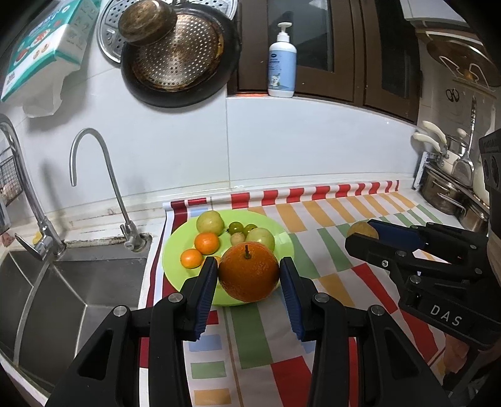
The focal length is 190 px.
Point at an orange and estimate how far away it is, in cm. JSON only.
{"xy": [248, 271], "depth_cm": 10.8}
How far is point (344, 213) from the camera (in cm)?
42.4
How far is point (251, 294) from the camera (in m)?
0.109
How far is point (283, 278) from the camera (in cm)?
10.7
